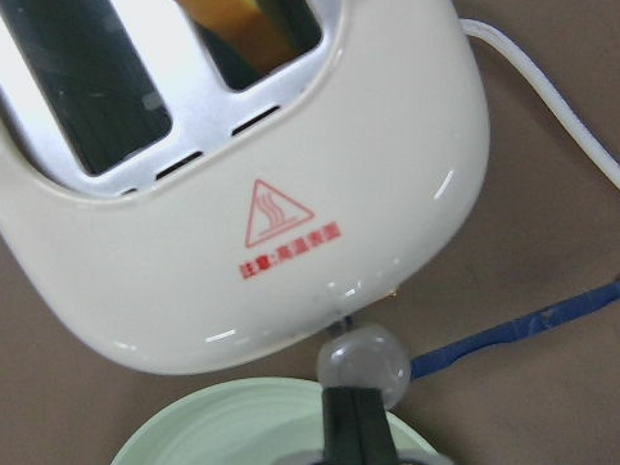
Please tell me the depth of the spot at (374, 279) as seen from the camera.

Estimated at 14.1 centimetres.

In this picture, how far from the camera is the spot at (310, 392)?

That's 28.8 centimetres.

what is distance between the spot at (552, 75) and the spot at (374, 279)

My estimate is 18.4 centimetres.

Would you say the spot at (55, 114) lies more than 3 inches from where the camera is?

Yes

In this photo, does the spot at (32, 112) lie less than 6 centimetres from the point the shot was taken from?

No

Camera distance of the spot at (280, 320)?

Approximately 14.2 centimetres.

